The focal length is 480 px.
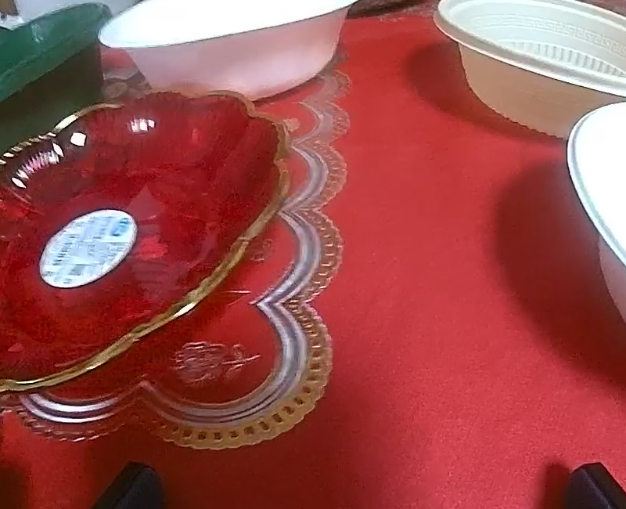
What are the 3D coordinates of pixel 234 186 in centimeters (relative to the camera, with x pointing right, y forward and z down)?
(-3.0, 18.1, -2.6)

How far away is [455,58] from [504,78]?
101mm

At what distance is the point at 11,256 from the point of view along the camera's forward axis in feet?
0.600

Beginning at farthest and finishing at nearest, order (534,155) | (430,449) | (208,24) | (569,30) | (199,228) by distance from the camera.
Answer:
(208,24), (569,30), (534,155), (199,228), (430,449)

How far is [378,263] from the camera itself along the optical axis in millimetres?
162

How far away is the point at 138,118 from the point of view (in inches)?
8.36

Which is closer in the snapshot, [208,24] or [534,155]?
[534,155]

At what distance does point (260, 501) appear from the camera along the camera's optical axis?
109 mm

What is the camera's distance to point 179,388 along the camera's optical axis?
13.5 centimetres

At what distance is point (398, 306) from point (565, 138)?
0.132 meters

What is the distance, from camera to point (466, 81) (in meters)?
0.257

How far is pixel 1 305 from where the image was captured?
0.539 feet

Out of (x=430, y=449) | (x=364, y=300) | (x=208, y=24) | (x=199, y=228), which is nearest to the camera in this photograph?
(x=430, y=449)

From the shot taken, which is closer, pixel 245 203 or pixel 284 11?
pixel 245 203

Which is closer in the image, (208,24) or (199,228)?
(199,228)

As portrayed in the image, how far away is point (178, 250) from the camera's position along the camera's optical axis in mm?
175

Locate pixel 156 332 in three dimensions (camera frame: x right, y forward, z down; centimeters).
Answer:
(-4.0, 11.7, 1.9)

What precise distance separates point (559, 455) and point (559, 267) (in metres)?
0.071

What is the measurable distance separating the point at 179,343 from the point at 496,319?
9.9 centimetres

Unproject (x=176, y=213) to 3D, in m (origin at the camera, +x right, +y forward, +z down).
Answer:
(-0.055, 0.190, -0.017)

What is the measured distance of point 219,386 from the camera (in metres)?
0.134

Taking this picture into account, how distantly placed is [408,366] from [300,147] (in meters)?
0.122

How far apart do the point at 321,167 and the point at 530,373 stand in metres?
0.120
